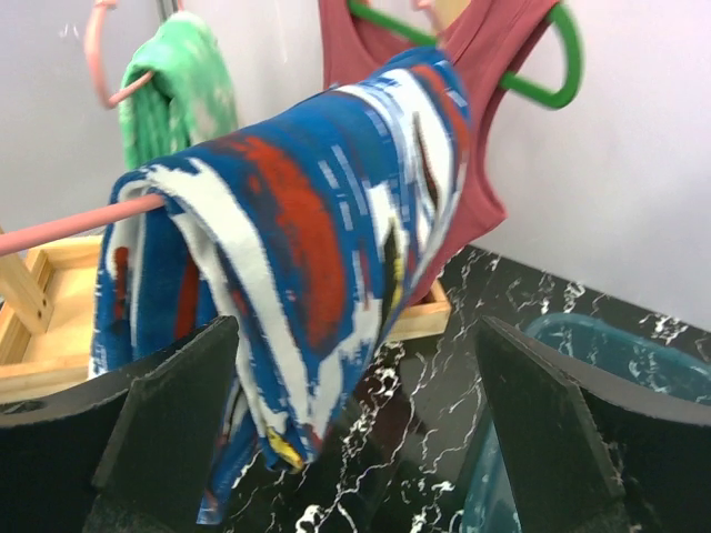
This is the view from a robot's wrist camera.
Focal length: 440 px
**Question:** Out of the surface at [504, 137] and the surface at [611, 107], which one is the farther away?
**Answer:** Looks like the surface at [504, 137].

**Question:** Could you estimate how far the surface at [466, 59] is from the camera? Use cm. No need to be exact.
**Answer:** Estimated at 36cm.

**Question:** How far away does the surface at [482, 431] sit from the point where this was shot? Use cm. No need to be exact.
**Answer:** It's 52cm away.

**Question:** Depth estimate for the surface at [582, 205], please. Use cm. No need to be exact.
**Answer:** Depth: 64cm.

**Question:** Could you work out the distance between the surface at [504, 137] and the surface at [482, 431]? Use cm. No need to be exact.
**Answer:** I'd say 41cm.

